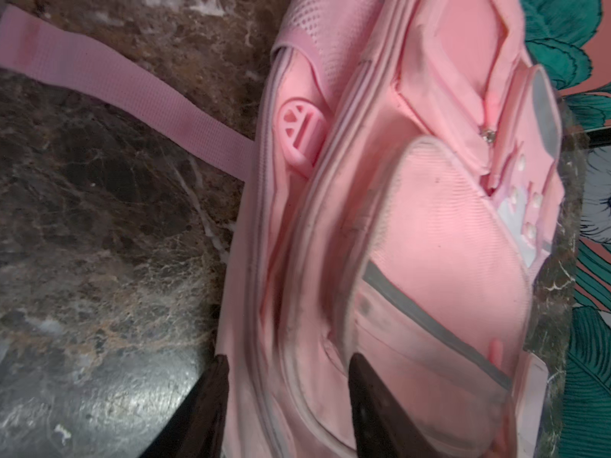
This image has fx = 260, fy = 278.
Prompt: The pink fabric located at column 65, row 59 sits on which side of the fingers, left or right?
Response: left

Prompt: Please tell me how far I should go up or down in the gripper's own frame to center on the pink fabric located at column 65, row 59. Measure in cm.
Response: up: 9.7 cm

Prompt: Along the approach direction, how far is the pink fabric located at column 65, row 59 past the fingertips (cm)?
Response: 8.2 cm

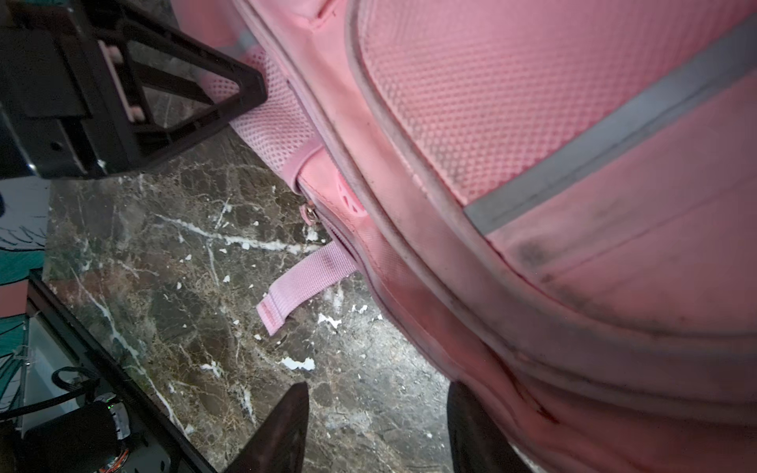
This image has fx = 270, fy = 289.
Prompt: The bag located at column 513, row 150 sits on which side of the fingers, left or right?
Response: right

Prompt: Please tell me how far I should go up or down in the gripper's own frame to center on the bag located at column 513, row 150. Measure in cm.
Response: up: 7.6 cm

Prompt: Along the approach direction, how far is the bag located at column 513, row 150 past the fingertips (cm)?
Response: 2.0 cm

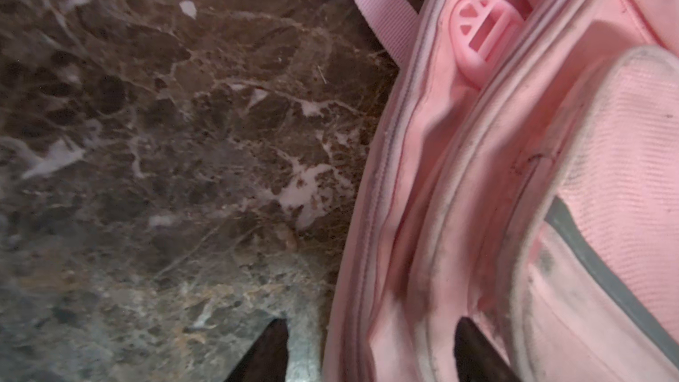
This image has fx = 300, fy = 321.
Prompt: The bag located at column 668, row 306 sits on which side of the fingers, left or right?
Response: right

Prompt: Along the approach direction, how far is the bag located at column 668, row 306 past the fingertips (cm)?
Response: 3.3 cm

